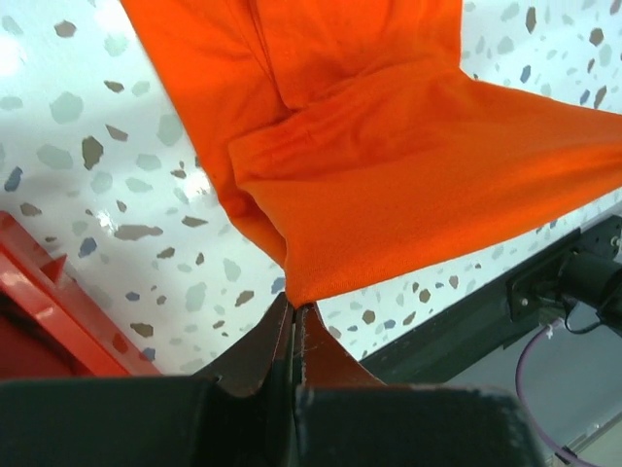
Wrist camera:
* **point x=433, y=331 camera range:** 17.4in
* **point x=474, y=189 camera range:** 6.4in
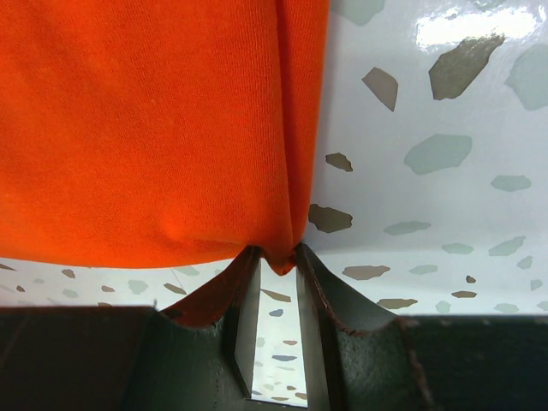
* **point x=149, y=369 camera range:** 1.3in
* **point x=317, y=134 camera range:** 4.2in
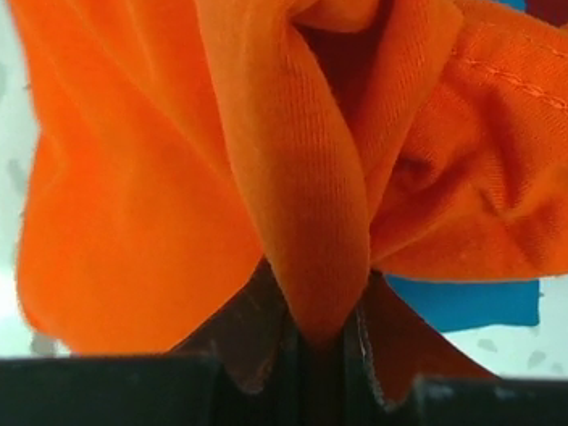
* **point x=286, y=157 camera range:** 3.7in
* **point x=384, y=139 camera range:** 4.3in
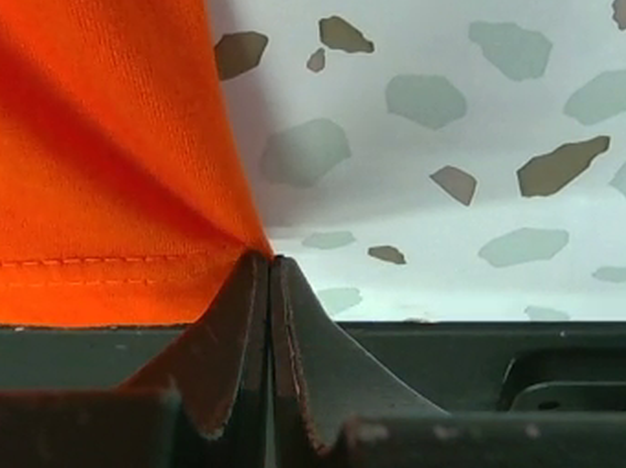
* **point x=584, y=276 camera range:** 6.9in
* **point x=382, y=184 camera range:** 5.8in
